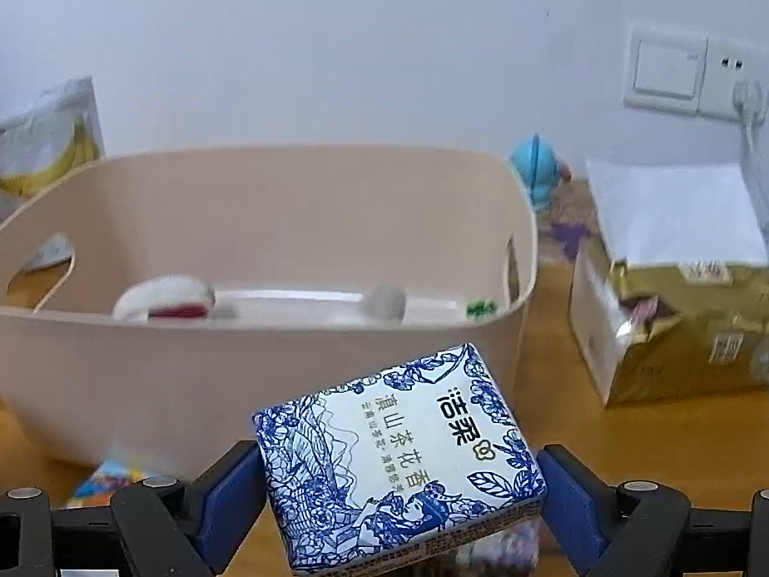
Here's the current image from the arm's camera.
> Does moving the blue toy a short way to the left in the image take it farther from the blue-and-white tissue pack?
no
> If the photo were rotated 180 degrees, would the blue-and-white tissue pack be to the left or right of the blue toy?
right
